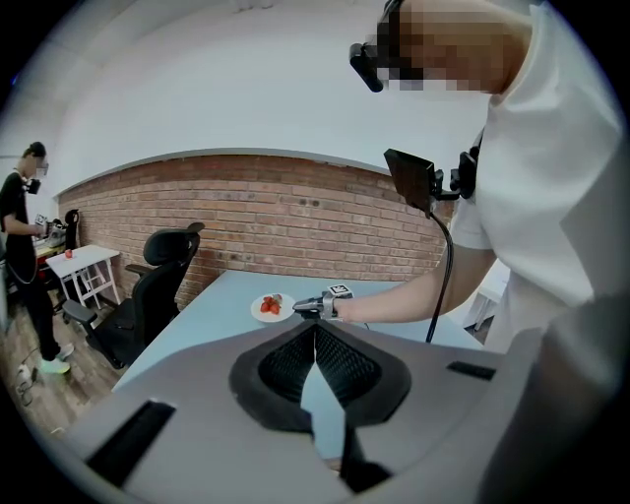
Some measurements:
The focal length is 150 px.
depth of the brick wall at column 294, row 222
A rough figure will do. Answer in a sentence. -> That's 32 inches.
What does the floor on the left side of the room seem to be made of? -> Wood or wood-look planks
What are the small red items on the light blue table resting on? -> A white plate
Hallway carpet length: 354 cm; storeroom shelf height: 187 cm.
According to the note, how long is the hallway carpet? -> 354 cm
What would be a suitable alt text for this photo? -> A fisheye gripper-camera view of a person in a white T-shirt working at a light blue table, with another person in the background.
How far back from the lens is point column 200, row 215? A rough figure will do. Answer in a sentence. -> Point column 200, row 215 sits about 29 inches away.
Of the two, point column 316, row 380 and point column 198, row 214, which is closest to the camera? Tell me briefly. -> point column 316, row 380
